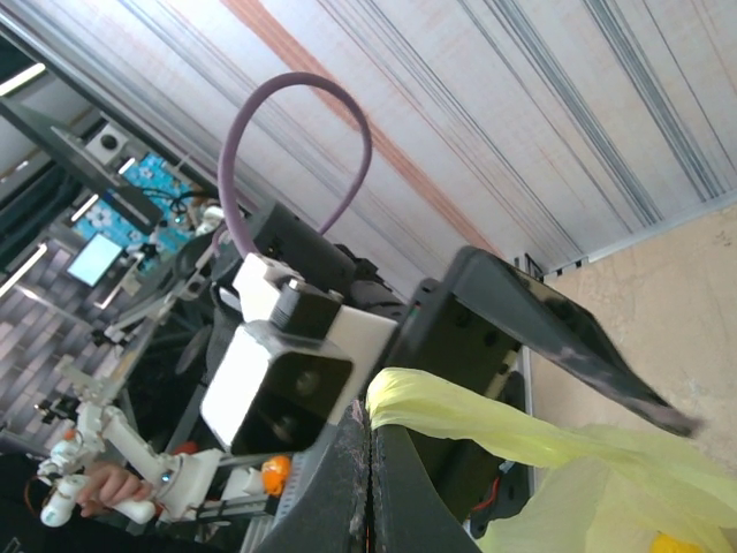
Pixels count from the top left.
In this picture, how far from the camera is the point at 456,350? 18.7 centimetres
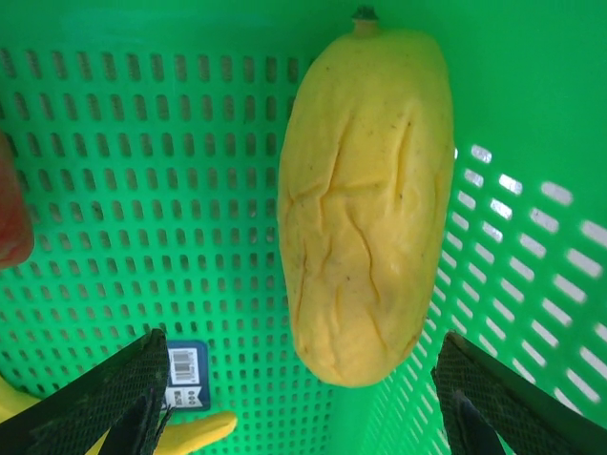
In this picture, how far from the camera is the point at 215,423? 18.1 centimetres
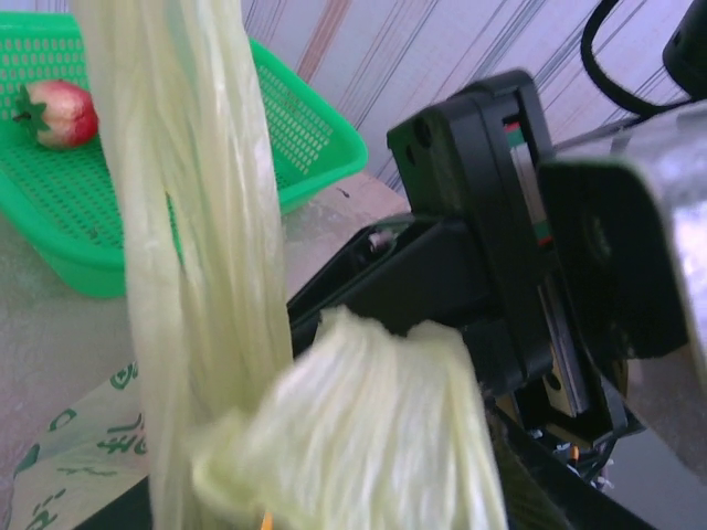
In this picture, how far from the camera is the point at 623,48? 54.4 centimetres
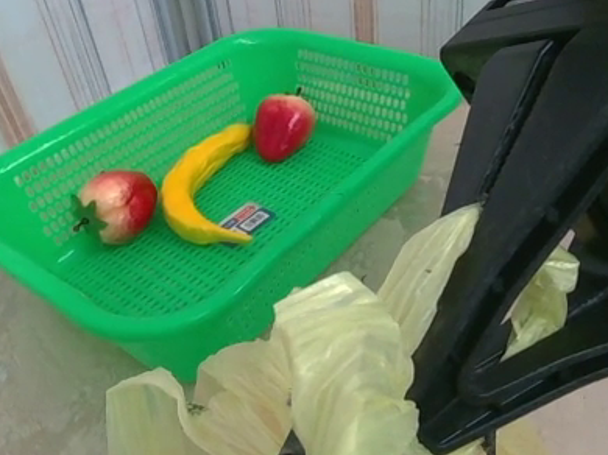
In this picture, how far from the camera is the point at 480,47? 13.9 centimetres
